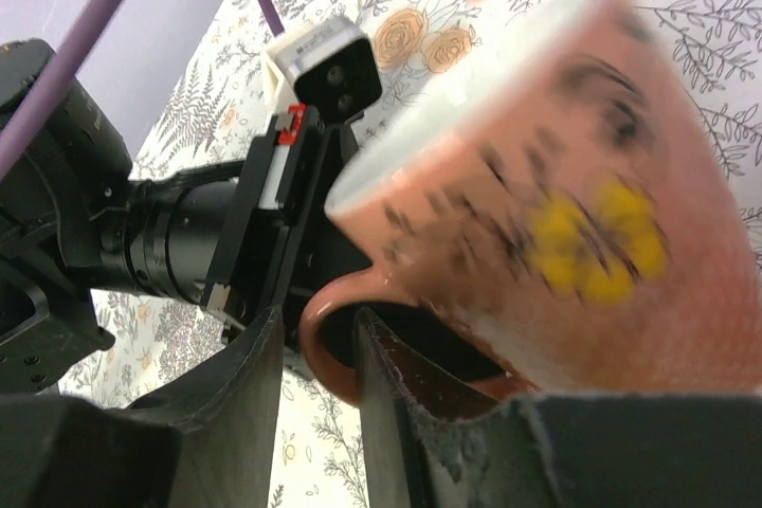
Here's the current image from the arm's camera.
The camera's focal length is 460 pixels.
Q1. Distance, please: fingertips to the salmon mug.
Options: 34 centimetres | 8 centimetres | 16 centimetres | 73 centimetres
A1. 8 centimetres

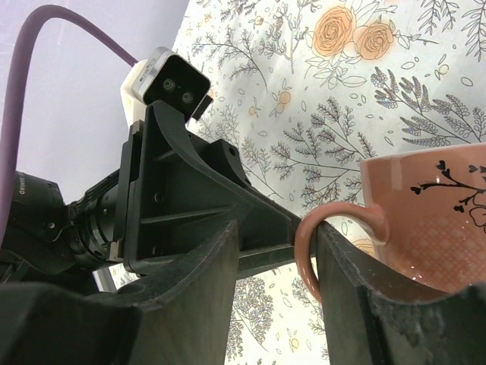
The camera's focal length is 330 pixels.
Q2. Distance, please: fingertips to the patterned mug.
Options: 4 centimetres | 30 centimetres | 15 centimetres | 7 centimetres
A2. 7 centimetres

